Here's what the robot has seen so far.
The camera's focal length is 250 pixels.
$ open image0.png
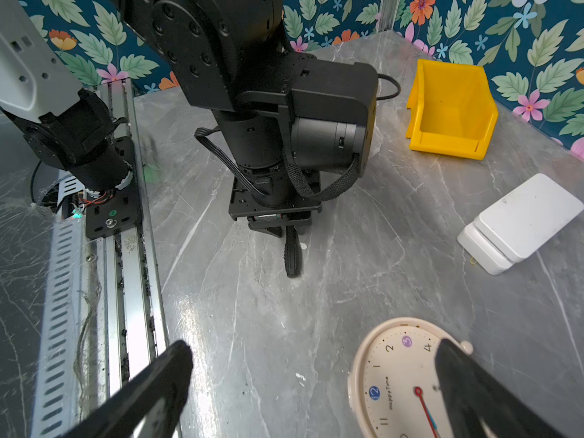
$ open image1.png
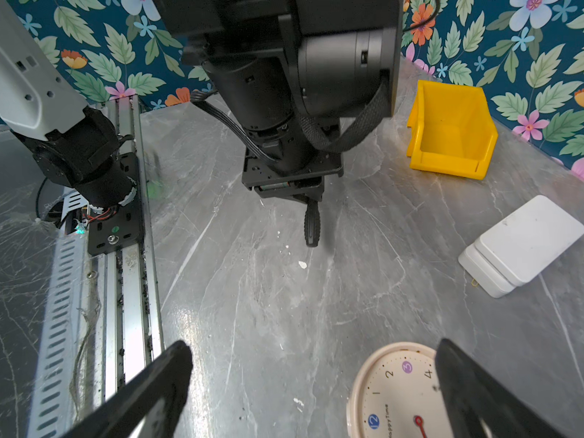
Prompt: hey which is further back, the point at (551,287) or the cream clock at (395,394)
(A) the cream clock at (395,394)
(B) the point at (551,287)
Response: (B) the point at (551,287)

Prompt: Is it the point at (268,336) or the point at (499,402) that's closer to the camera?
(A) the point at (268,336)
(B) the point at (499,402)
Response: (B) the point at (499,402)

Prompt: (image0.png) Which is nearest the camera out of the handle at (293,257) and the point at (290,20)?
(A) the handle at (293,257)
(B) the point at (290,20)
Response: (A) the handle at (293,257)

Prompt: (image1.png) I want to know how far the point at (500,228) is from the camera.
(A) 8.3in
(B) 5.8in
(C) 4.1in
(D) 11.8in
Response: (D) 11.8in

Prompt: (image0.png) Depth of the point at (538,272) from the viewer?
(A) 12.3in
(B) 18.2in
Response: (A) 12.3in

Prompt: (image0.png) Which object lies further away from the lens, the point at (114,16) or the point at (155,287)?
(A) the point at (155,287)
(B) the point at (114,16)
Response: (B) the point at (114,16)

